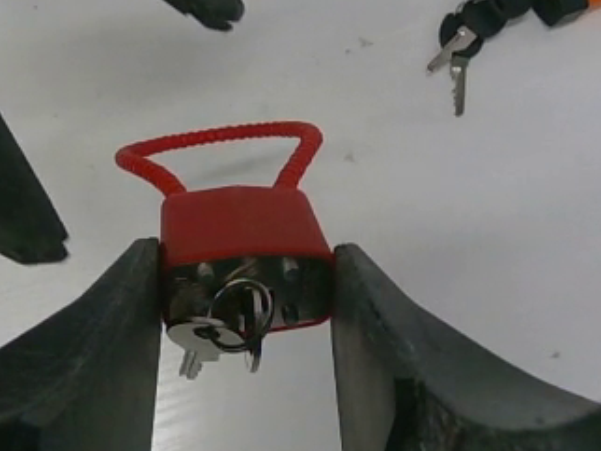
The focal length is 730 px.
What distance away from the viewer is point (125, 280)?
0.387ft

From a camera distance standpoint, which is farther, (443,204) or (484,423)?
(443,204)

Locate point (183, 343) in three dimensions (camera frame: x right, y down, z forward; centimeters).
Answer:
(-2.3, 2.3, 14.2)

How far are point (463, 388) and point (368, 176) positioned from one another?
0.275 metres

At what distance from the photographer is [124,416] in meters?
0.097

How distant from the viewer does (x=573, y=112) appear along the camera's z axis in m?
0.367

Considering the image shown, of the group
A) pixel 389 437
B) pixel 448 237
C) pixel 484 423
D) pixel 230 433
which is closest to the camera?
pixel 484 423

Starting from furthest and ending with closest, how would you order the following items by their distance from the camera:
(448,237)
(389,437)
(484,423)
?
(448,237) → (389,437) → (484,423)

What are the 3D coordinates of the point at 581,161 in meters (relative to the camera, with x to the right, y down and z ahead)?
(0.136, -0.032, 0.362)

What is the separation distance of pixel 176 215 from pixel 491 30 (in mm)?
260

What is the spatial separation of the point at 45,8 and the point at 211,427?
0.217m

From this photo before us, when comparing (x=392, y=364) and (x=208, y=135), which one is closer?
(x=392, y=364)

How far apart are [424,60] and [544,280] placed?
4.73 inches

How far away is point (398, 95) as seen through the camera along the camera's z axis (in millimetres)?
360

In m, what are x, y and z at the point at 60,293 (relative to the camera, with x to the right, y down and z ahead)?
(-0.108, 0.031, 0.326)

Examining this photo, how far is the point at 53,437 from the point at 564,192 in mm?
332

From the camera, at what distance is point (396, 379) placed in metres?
0.083

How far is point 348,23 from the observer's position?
0.365 meters

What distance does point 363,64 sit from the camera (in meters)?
0.361

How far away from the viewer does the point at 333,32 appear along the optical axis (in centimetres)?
36.4

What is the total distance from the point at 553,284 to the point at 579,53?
120mm

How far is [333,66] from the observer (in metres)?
0.360

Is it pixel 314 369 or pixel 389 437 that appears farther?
pixel 314 369
